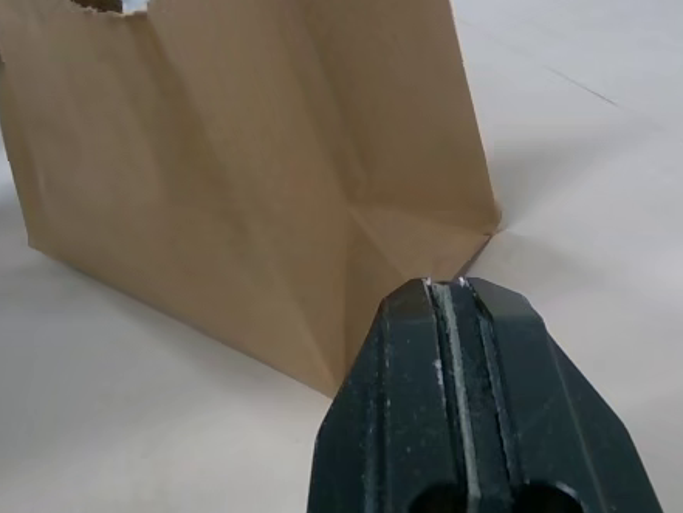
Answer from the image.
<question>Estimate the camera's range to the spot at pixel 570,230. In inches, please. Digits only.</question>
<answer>9.2</answer>
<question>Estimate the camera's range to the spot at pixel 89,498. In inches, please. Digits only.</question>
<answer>8.2</answer>
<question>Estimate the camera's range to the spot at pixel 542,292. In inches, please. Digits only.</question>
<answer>8.4</answer>
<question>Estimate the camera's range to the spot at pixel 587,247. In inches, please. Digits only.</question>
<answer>8.8</answer>
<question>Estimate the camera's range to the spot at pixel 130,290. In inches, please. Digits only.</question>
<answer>10.6</answer>
